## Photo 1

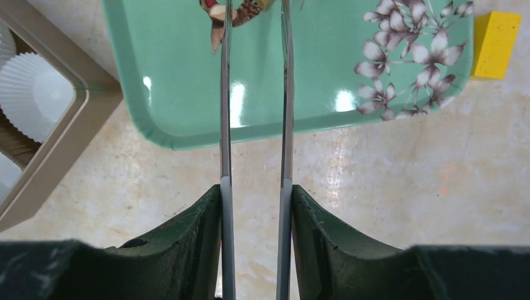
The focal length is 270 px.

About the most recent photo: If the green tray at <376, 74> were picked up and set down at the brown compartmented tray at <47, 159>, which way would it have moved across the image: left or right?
left
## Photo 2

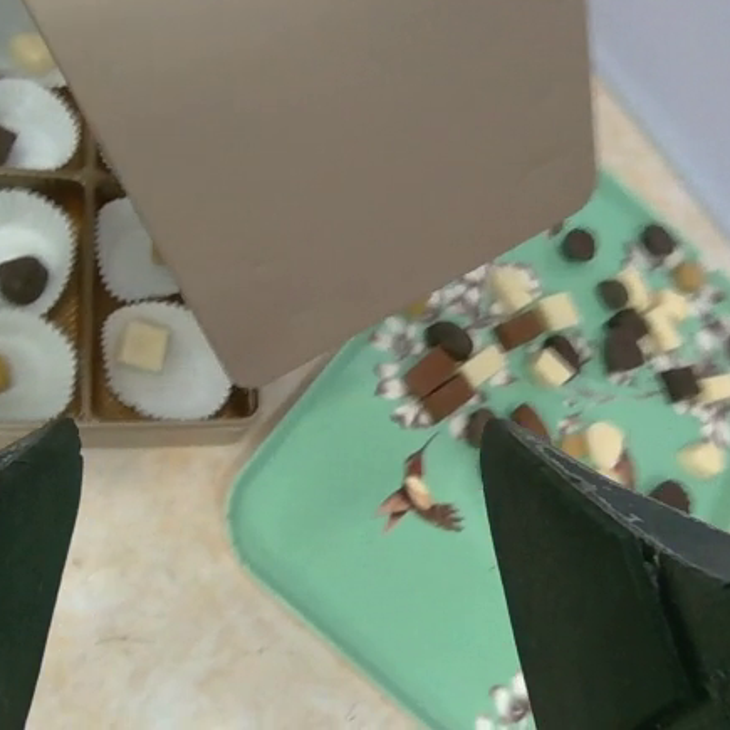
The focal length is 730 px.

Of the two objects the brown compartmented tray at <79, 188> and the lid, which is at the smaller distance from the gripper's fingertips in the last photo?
the lid
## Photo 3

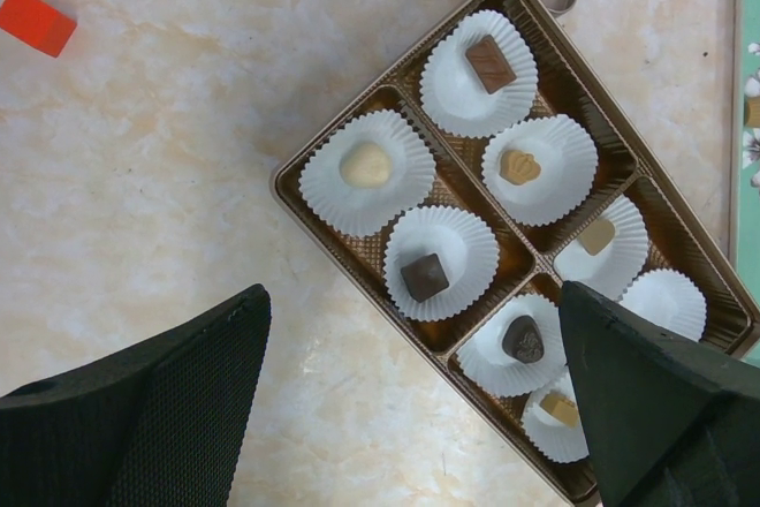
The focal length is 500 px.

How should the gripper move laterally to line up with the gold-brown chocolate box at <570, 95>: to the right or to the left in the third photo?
right
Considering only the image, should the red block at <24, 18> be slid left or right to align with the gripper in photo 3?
right
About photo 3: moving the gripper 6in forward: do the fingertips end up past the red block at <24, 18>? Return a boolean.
false
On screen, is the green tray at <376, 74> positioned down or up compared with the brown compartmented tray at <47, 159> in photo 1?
up
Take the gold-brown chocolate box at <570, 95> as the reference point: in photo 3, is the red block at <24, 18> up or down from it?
up
